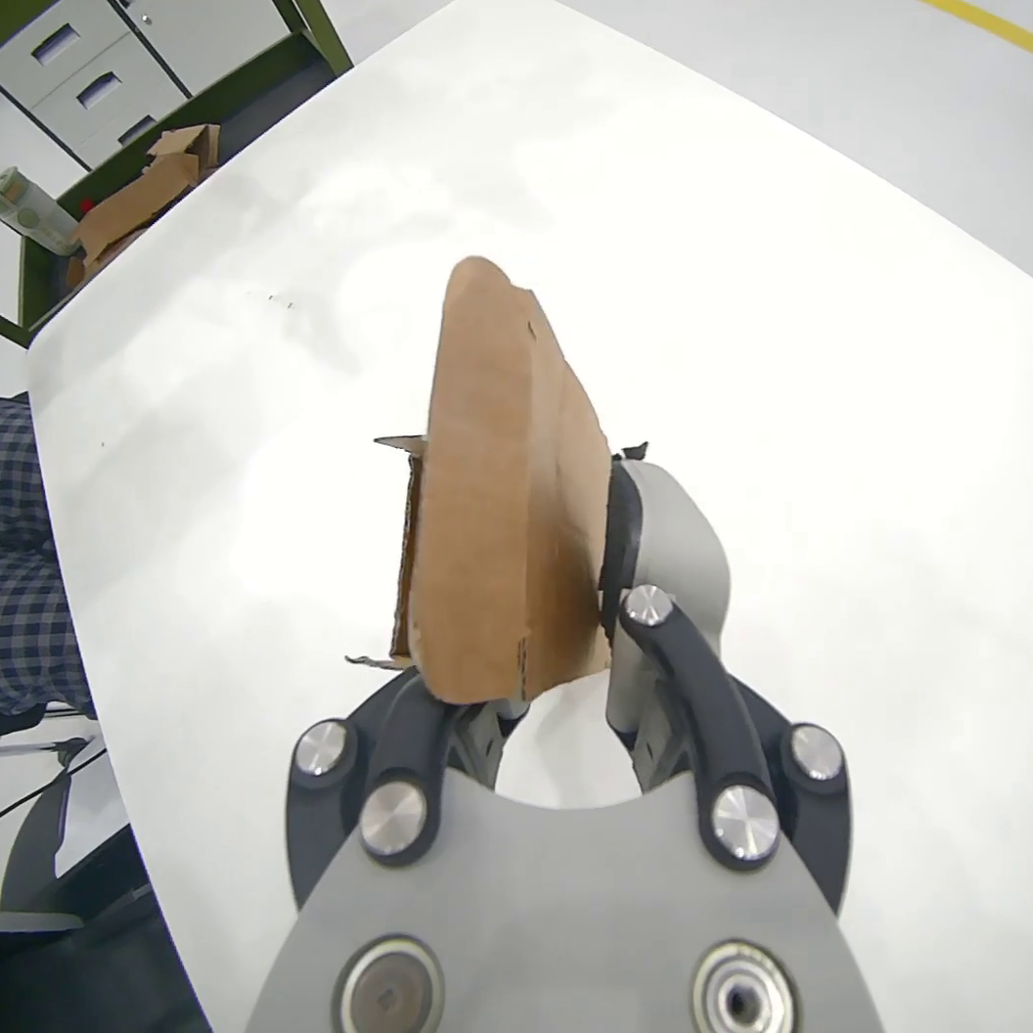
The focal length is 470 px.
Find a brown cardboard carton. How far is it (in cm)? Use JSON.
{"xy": [498, 607], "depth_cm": 7.4}
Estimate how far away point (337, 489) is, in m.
0.28
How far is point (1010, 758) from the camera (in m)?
0.18
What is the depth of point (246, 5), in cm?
109.0
